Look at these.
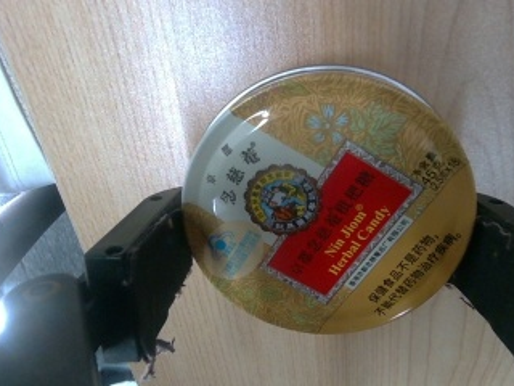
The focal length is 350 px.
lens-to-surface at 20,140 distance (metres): 0.172
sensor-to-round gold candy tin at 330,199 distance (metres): 0.072
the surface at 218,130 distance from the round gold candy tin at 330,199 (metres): 0.027
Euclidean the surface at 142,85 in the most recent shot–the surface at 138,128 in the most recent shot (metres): 0.012
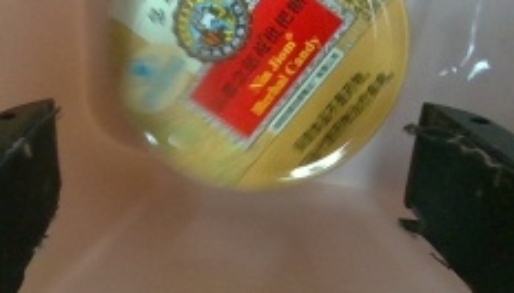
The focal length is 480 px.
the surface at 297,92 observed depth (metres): 0.130
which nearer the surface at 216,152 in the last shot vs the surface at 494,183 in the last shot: surface at 494,183 in the last shot
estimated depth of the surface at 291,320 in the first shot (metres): 0.085
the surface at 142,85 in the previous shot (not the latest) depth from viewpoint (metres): 0.097
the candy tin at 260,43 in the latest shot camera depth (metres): 0.124
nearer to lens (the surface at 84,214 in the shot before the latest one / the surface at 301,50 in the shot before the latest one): surface at 301,50 in the shot before the latest one
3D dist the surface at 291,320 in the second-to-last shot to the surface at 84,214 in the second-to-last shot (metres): 0.078
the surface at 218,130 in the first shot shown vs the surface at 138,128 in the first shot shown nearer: surface at 218,130 in the first shot shown
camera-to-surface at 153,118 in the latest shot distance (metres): 0.136
